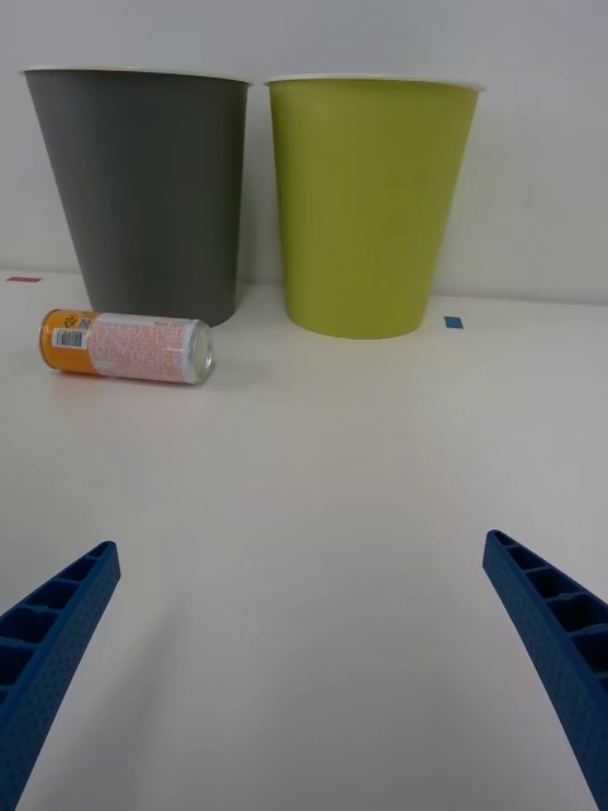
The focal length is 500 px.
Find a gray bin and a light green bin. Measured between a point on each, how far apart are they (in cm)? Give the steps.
Gray bin: pixel (151, 193), depth ≈ 43.2 cm
Light green bin: pixel (366, 193), depth ≈ 43.8 cm
Difference across the image ≈ 18.9 cm
Depth difference = 43.8 - 43.2 = 0.6 cm
Distance = √(difference across the image² + depth difference²) = √(18.9² + 0.6²) = 18.9 cm
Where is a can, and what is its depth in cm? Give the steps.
Position in the image: (107, 345)
Edge pixels: (123, 376), (128, 316)
Size in pixels = √((128 - 123)² + (376 - 316)²) = 60 px
Physical size ≈ 5.0 cm
Depth = focal length · physical size / size in pixels = 500 · 5.0 / 60 = 41.7 cm
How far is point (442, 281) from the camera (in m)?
0.65
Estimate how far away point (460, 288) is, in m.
0.66
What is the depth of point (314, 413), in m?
0.39
